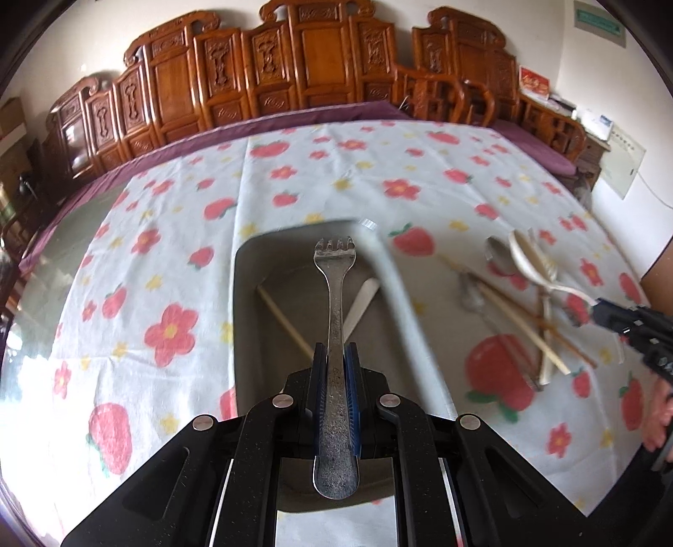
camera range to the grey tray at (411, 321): 17 cm.
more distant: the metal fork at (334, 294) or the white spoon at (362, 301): The white spoon.
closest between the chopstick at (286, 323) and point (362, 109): The chopstick at (286, 323).
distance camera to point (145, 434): 16 cm.
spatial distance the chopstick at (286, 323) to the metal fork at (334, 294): 9 cm.
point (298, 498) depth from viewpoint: 13 cm.
